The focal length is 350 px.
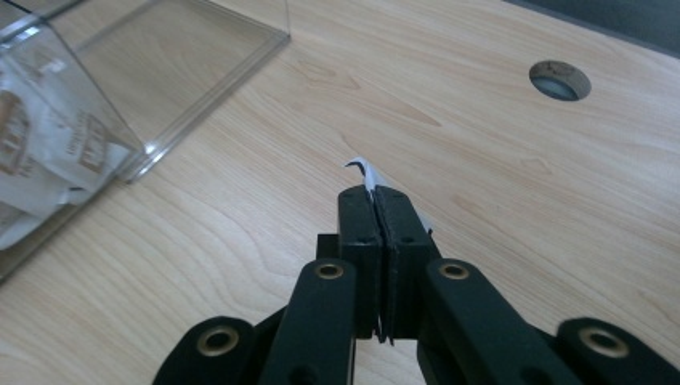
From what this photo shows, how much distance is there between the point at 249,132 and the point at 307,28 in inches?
5.16

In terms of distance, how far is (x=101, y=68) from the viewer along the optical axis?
0.298 metres

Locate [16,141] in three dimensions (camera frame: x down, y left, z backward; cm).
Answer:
(-2.6, 17.0, -18.3)

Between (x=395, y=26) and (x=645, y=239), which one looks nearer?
(x=645, y=239)

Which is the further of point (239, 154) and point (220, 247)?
point (239, 154)

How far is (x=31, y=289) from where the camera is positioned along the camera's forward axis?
20.1cm

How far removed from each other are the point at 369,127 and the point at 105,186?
7.47 inches

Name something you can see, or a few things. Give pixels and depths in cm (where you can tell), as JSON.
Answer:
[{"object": "small white paper scrap", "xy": [363, 170]}, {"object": "box", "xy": [121, 89], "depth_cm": 28.5}]

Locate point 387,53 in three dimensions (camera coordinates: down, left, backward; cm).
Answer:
(-12.2, -4.2, -30.7)

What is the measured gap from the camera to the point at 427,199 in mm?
232

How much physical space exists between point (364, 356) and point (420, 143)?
5.90 inches

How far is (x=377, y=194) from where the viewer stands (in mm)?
109

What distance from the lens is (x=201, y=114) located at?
27.0 cm

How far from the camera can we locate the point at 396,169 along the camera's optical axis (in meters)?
0.245

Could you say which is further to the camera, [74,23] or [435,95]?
[74,23]

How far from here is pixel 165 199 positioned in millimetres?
231

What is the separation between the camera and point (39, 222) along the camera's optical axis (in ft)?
0.665

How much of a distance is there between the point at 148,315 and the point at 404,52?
27.9cm
